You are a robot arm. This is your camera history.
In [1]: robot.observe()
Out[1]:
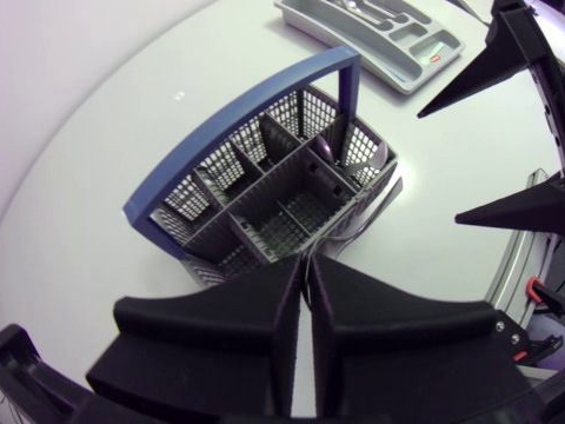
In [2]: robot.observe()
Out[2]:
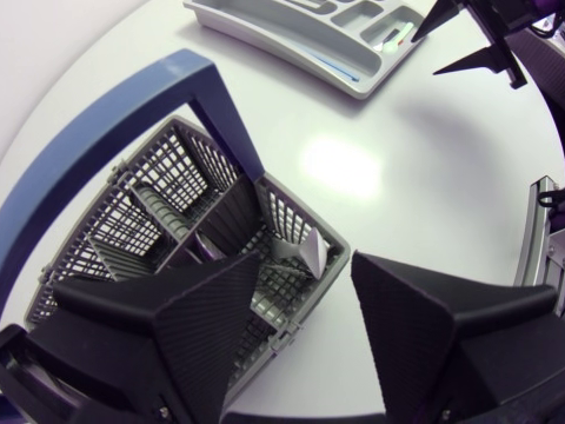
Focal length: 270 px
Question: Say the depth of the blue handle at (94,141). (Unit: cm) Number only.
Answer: 5.1

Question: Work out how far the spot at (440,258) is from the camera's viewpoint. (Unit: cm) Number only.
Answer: 24.5

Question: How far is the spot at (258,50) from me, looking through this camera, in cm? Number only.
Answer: 34.7

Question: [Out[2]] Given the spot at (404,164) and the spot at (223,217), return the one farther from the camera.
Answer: spot at (404,164)

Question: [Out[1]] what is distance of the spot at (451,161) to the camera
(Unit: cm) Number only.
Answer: 35.9

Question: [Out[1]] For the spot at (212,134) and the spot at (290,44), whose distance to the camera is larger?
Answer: spot at (290,44)

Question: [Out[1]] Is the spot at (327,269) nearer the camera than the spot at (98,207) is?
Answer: yes

